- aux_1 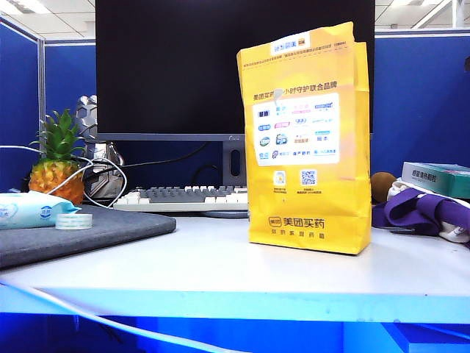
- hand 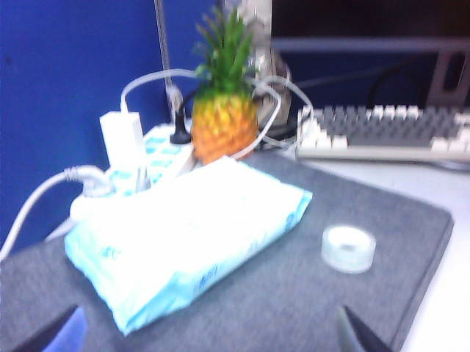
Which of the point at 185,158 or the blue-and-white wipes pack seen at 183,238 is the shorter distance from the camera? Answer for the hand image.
The blue-and-white wipes pack seen at 183,238

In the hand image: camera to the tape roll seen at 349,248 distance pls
30.4 cm

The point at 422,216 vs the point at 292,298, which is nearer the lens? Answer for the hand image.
The point at 292,298

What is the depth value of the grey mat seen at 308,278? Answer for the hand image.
28.3 cm

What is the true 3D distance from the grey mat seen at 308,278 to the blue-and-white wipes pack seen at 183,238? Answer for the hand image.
11.1 cm

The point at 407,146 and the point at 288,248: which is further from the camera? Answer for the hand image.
The point at 407,146

